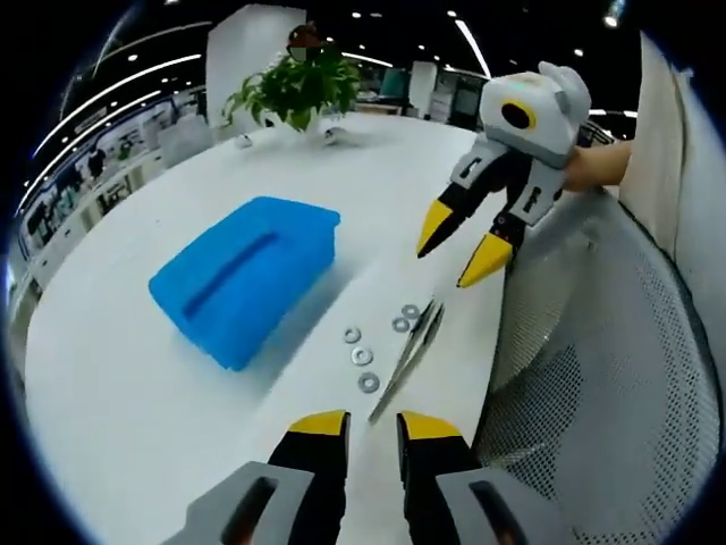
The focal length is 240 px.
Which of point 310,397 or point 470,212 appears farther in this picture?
point 470,212

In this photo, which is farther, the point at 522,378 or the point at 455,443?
the point at 522,378

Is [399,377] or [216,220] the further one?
[216,220]

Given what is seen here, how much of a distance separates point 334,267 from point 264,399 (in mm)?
145

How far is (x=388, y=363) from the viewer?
0.579 feet

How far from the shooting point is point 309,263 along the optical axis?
20.3 cm

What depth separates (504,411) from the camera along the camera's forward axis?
174mm

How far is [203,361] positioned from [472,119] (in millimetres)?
5879

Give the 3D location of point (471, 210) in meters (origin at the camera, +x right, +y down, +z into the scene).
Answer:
(0.078, -0.070, 0.178)

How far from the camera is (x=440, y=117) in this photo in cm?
417.9

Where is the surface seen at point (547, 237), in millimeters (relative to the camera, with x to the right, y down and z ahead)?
(214, -72, 239)

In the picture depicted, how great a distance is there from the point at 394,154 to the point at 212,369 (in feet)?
1.989

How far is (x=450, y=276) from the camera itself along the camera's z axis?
9.73 inches

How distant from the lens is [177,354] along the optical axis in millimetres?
158

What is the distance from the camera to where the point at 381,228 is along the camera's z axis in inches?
11.66

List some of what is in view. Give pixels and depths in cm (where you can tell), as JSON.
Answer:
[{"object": "container", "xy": [244, 279], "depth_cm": 21.8}, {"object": "table", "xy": [136, 386]}]

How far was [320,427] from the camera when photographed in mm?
85

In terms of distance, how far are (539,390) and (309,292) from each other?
0.232 meters
